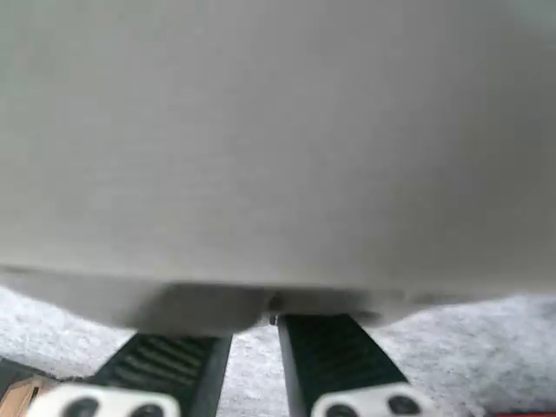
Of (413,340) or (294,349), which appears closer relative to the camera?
(294,349)

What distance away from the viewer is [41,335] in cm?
20.4

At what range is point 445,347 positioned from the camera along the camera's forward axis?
13.9 cm

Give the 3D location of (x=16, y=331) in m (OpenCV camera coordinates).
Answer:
(-0.142, 0.064, 0.206)

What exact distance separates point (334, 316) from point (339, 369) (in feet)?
0.073

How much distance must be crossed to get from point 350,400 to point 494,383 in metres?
0.109

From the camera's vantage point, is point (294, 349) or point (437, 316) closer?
point (294, 349)

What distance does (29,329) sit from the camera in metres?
0.201

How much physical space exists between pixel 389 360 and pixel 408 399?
0.013 metres

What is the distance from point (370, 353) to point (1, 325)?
0.204 meters

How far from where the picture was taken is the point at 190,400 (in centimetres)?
7.7

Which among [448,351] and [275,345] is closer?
[448,351]

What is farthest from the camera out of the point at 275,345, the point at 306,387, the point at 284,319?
the point at 275,345

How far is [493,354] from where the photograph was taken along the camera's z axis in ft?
0.449

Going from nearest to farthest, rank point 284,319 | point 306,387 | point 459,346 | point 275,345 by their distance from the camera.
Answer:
1. point 306,387
2. point 284,319
3. point 459,346
4. point 275,345

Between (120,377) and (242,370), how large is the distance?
0.389 ft

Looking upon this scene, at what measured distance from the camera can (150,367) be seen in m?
0.084

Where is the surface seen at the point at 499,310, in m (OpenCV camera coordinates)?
(0.063, 0.030, 0.117)

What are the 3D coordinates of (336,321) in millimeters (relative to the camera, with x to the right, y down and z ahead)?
(13, 30, 104)

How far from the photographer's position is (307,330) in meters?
0.101

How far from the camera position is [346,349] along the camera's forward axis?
0.093 meters

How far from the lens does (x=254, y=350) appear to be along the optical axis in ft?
0.559
